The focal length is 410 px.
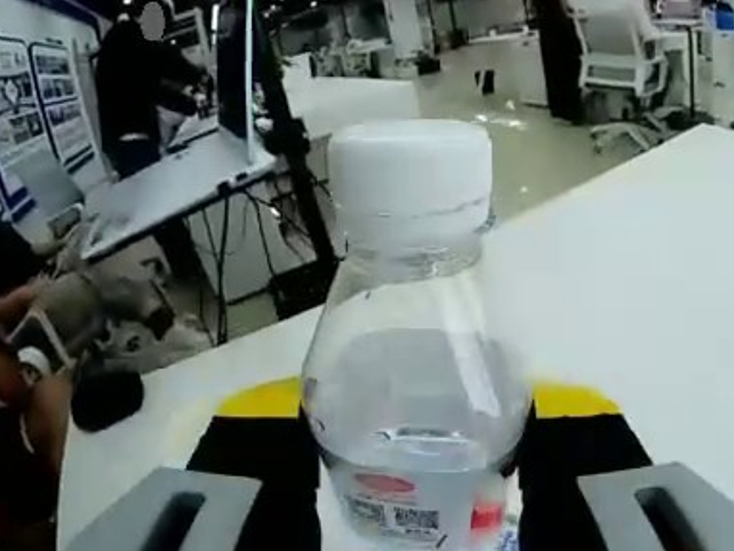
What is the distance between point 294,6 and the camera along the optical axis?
447.1cm

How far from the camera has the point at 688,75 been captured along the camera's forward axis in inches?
84.02

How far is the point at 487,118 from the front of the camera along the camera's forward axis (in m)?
3.618

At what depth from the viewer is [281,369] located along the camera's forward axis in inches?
14.33

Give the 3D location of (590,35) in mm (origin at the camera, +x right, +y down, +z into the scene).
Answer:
(1436, -1523, 2007)

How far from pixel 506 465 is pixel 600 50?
2.827 metres

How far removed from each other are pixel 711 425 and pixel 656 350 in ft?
0.280

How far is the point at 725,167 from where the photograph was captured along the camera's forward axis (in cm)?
43.9

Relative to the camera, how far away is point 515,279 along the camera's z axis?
388 mm

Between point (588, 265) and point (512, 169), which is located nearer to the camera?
point (588, 265)

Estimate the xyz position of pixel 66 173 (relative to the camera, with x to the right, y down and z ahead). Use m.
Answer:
(-2.449, -0.672, 2.550)

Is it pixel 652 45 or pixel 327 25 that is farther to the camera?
pixel 327 25

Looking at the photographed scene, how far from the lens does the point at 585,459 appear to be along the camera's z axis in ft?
0.224

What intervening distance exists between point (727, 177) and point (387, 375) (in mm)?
641

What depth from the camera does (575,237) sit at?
419 millimetres

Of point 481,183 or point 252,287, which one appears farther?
point 252,287

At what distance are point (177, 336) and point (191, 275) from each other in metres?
0.769
